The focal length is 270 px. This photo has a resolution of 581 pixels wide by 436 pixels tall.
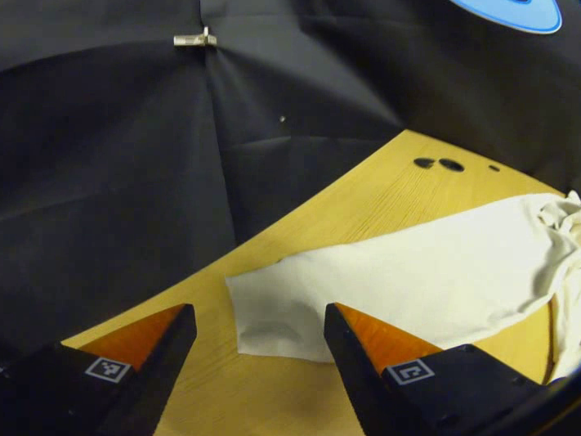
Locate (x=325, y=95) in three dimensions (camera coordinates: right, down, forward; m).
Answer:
(0.088, -0.320, 0.543)

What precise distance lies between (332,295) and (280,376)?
9.5 centimetres

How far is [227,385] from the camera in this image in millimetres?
158

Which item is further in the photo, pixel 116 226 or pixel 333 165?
pixel 333 165

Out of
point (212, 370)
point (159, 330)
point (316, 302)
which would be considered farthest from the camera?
point (316, 302)

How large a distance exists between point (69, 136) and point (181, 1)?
0.40m

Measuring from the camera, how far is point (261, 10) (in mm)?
414

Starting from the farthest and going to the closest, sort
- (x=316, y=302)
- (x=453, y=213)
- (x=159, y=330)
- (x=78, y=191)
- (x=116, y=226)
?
(x=116, y=226) > (x=78, y=191) > (x=453, y=213) > (x=316, y=302) > (x=159, y=330)

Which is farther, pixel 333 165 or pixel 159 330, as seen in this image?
pixel 333 165

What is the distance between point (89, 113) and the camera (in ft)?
1.12

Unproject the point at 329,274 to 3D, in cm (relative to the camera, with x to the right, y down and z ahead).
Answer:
(3.9, 6.3, 24.9)

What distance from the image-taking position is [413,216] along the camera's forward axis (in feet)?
1.06

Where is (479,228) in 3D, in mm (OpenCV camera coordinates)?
(261, 24, 292)

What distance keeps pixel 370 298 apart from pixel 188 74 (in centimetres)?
55.3

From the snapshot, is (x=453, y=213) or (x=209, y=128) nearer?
(x=453, y=213)

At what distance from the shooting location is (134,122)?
41.8 centimetres

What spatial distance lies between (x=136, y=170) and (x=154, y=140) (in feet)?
0.27

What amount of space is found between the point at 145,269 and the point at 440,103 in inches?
32.88

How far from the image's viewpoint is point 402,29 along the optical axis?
36.7 centimetres

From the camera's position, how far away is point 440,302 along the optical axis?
0.21 metres

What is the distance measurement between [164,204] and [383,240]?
0.48 m

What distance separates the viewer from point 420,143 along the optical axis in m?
0.52

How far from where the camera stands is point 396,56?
1.401ft
